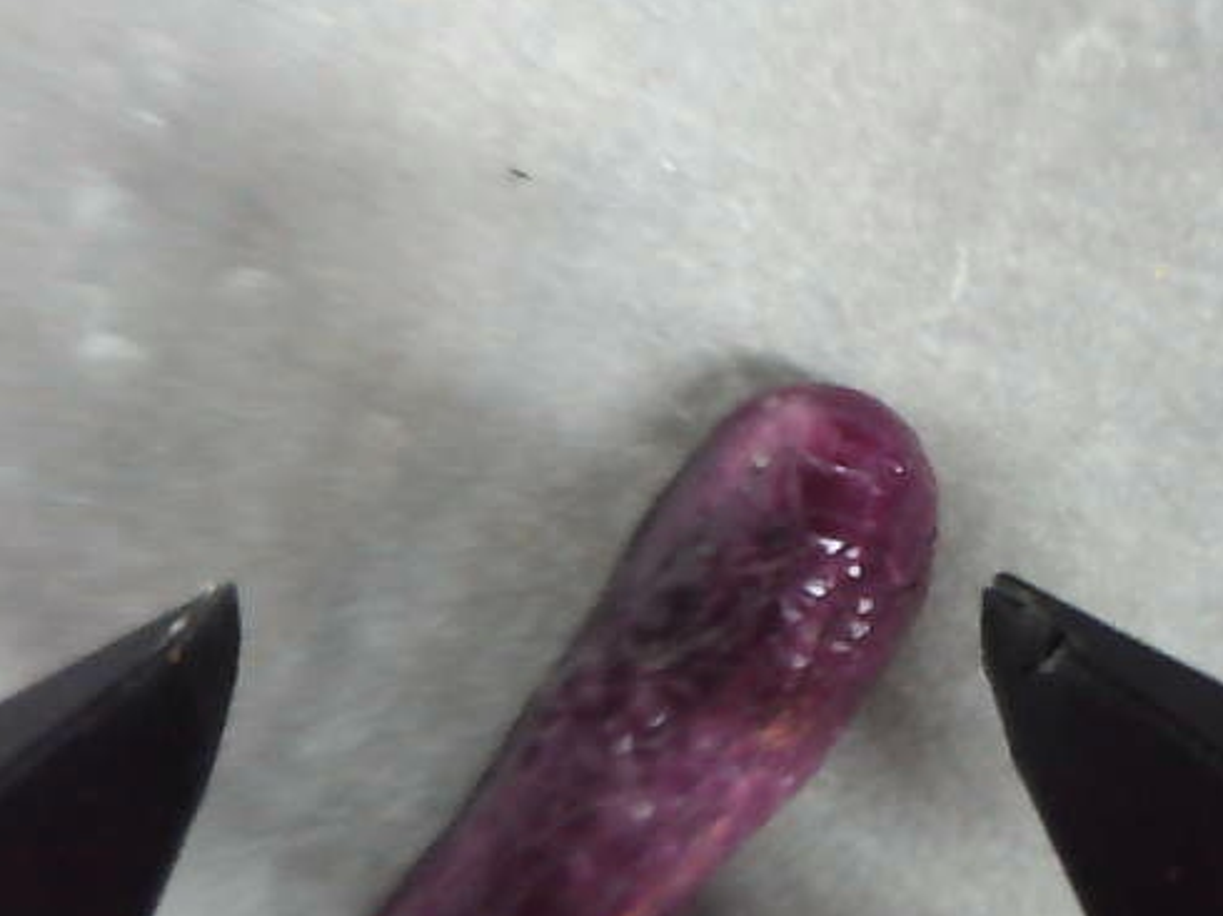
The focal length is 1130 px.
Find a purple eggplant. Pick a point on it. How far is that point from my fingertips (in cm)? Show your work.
Where the fingertips would meet: at (624, 661), depth ~ 12.3 cm
Purple eggplant: at (764, 587), depth ~ 15.7 cm
Ahead = object depth - fingertip depth = 15.7 - 12.3 = 3.4 cm
Right of the fingertips ~ 2.0 cm
Down from the fingertips ~ -0.2 cm
Straight-line distance = sqrt(ahead**2 + right**2 + down**2) = sqrt(3.4**2 + 2.0**2 + (-0.2)**2) = 3.9 cm
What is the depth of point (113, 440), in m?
0.23
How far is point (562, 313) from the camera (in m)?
0.21
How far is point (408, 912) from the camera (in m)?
0.17
